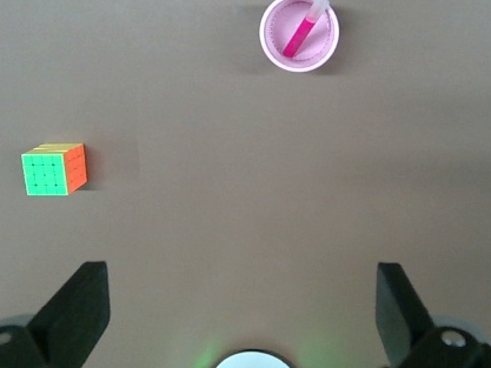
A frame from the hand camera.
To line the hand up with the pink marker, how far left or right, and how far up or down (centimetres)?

right: 6.2cm; up: 15.7cm

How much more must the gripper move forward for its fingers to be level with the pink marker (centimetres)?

35.3cm

